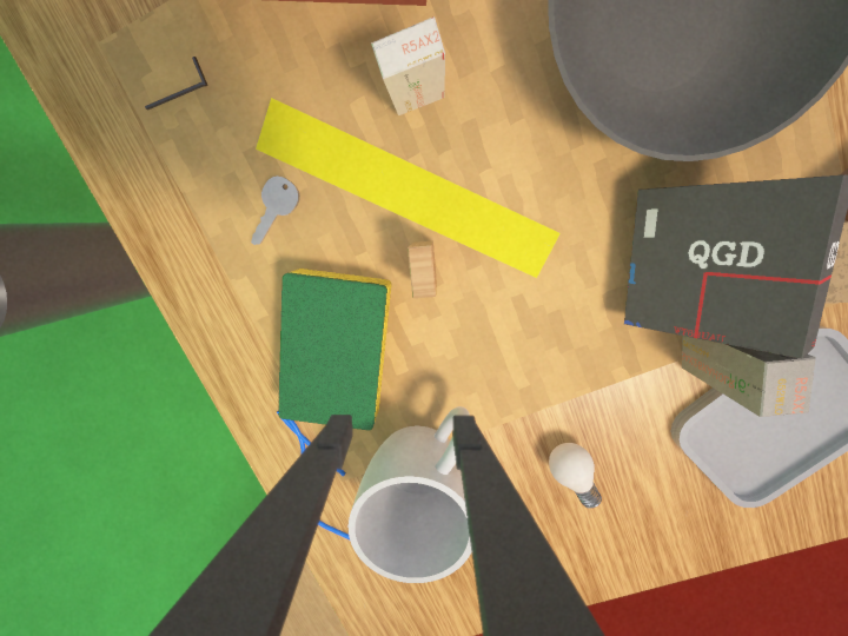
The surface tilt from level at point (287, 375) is 0 deg.
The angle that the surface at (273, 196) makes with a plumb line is 90 deg.
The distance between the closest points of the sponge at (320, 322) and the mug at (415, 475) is 17 mm.
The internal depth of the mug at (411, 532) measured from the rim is 73 mm.
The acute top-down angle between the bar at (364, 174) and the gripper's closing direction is 24 deg.
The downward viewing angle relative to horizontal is 75 deg.
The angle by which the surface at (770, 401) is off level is 0 deg.
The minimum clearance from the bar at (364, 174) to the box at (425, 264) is 6 mm.
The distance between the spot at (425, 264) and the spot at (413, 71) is 99 mm.
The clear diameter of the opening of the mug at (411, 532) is 75 mm.
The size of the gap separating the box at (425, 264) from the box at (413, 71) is 84 mm.
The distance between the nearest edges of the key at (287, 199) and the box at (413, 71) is 86 mm.
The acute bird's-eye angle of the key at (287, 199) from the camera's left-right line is 55 deg.
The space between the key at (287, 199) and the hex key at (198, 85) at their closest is 71 mm.
